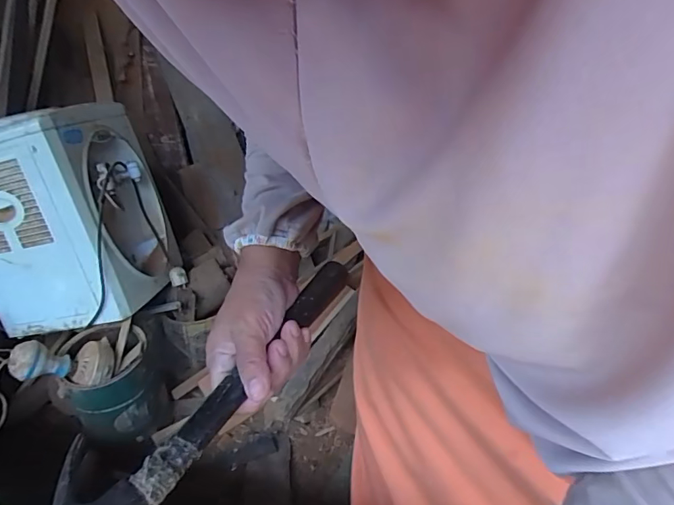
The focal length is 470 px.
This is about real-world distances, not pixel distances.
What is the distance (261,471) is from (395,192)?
3.023ft

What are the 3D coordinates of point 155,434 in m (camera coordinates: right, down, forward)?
(-0.399, 0.398, 0.995)

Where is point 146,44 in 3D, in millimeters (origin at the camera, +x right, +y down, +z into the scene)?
(-546, -595, 1313)

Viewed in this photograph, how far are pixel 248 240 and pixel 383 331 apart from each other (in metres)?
0.219

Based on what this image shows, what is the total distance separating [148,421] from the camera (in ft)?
3.231

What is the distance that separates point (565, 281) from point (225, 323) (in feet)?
0.852

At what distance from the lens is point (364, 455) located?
685 mm

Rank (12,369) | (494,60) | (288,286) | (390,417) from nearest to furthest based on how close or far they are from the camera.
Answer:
(494,60) → (288,286) → (390,417) → (12,369)

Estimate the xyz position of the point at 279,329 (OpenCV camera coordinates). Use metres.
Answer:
(-0.044, 0.059, 0.353)

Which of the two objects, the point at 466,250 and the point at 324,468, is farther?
the point at 324,468

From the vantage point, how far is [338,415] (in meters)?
0.978

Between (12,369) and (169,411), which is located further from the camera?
(169,411)

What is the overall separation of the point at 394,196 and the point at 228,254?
3.751ft

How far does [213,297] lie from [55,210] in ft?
1.412

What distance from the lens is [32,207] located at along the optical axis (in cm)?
83.1

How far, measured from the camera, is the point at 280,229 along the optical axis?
0.380 metres

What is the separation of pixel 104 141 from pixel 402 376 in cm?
77.1

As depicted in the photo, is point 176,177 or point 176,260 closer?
point 176,260

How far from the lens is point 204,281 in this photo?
3.731 feet

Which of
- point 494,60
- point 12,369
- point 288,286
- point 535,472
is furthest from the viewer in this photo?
point 12,369

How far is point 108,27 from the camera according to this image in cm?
131.5

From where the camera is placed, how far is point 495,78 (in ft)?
0.338

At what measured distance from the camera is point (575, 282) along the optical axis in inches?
5.29
